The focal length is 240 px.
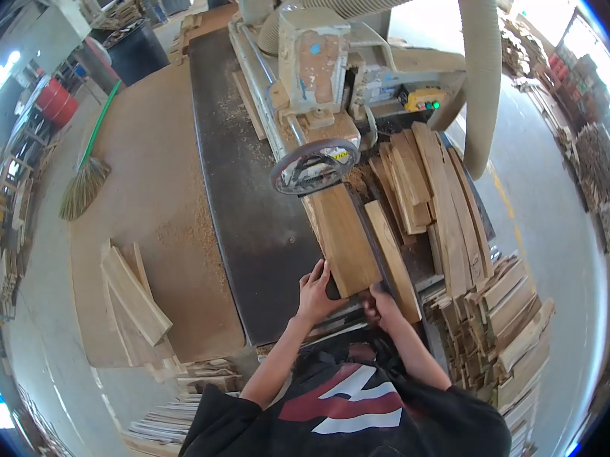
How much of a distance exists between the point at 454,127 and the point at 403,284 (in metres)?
2.183

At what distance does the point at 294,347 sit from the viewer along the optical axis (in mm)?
497

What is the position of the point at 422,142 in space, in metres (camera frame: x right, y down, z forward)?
(0.344, -0.244, 0.585)

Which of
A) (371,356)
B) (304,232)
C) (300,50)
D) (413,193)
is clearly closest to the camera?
(300,50)

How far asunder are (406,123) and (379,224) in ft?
1.465

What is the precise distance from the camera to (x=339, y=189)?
2.153 feet

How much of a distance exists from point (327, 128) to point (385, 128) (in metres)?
0.325

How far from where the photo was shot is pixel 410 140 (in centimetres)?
60.7

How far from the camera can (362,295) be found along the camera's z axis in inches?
24.01

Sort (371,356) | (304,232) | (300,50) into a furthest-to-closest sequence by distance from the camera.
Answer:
1. (304,232)
2. (371,356)
3. (300,50)

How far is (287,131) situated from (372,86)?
28.5 cm

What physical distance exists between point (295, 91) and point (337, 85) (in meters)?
0.099

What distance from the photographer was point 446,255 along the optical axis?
20.16 inches

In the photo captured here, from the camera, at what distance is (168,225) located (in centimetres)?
68.5

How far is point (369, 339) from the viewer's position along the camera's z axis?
55.3 cm

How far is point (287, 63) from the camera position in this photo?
394 mm

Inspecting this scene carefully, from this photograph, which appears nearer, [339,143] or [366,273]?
[339,143]

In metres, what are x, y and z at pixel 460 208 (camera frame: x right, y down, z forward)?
(0.437, -0.052, 0.551)

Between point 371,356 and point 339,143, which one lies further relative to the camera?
point 371,356

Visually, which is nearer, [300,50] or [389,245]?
[300,50]

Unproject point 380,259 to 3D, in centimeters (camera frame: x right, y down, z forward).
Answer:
(19.8, 8.1, 59.1)

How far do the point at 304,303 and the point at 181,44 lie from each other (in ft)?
5.092

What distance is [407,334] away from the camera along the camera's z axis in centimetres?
47.1
